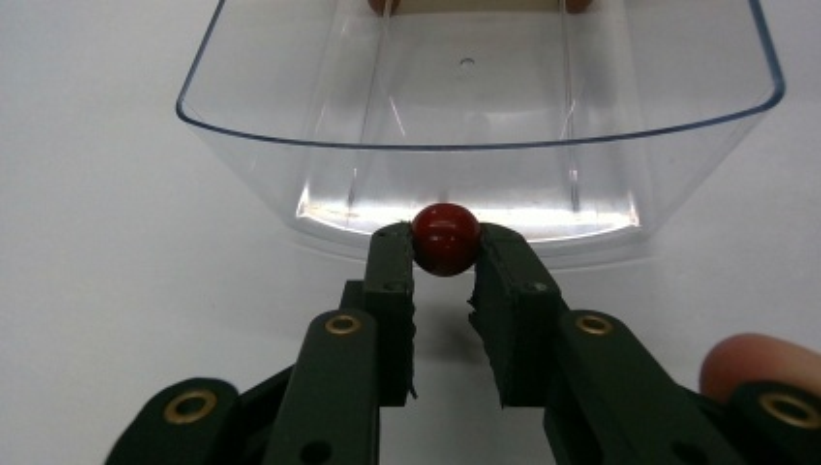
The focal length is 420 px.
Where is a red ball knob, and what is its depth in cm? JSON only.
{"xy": [446, 229], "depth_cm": 10.1}
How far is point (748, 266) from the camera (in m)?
0.119
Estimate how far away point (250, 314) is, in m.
0.133
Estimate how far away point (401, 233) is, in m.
0.107
